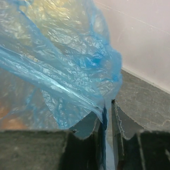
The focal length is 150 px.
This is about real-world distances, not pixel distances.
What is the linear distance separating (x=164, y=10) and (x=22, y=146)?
0.586 meters

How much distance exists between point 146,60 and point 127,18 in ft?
0.641

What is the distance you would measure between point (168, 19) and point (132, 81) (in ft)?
0.939

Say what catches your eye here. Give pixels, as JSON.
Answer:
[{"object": "thin translucent light-blue plastic bag", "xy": [48, 53]}]

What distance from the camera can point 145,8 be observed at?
1.677 feet

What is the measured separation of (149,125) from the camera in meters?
0.539

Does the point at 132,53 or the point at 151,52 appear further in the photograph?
the point at 132,53

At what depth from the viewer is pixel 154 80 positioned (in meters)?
0.669

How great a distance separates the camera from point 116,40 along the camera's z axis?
667mm

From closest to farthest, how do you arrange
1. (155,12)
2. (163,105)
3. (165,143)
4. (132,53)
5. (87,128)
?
(165,143) → (87,128) → (155,12) → (163,105) → (132,53)

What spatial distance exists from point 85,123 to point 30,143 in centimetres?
5.8

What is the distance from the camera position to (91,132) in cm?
7.6

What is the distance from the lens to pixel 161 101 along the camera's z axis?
61.0cm

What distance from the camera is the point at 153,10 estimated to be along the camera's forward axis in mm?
499

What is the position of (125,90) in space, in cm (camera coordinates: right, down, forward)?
(17.4, 2.2, 63.6)

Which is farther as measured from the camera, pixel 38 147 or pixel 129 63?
pixel 129 63

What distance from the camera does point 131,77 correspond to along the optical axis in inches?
26.85

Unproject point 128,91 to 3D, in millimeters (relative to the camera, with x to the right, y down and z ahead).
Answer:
(185, 29, 632)
